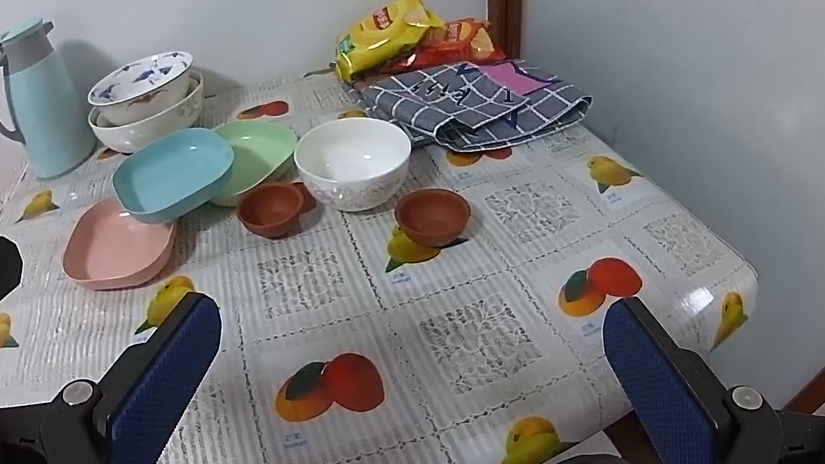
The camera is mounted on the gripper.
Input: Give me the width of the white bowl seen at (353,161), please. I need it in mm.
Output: 121 mm
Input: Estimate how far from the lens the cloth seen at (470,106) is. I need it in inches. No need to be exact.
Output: 23 in
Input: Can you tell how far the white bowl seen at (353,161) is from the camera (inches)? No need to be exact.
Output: 20 in
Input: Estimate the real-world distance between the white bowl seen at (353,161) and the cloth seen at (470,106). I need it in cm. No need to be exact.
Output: 18 cm
